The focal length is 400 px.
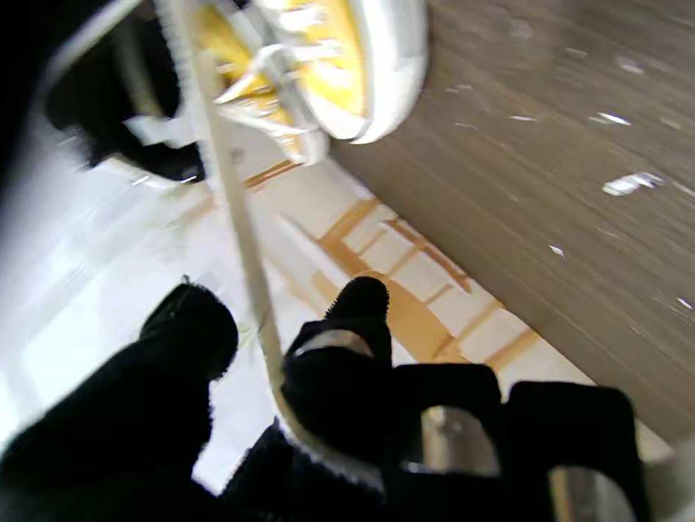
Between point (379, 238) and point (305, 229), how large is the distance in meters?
0.10

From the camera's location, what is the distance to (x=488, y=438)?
5.9 centimetres

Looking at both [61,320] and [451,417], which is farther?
[61,320]

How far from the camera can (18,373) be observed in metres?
0.55

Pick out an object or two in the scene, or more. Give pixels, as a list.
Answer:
- lace [240, 210]

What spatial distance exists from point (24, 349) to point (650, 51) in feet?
2.38

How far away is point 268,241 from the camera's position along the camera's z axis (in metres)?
0.54

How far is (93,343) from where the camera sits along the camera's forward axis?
1.772ft

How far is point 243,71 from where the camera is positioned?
1.273 feet

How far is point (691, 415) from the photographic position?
275mm

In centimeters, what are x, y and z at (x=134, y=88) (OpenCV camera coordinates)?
(-11.4, -9.2, 21.9)

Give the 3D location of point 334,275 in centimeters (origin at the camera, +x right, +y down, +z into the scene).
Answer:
(-1.6, 1.9, 49.5)

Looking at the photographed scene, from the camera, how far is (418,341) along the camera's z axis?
0.43 metres

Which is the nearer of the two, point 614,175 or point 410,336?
point 614,175

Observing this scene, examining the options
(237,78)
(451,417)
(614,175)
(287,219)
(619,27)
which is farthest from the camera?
(287,219)

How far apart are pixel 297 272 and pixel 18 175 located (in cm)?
54.1

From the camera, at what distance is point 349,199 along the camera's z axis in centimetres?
53.3

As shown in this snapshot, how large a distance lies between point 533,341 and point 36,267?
0.69 metres
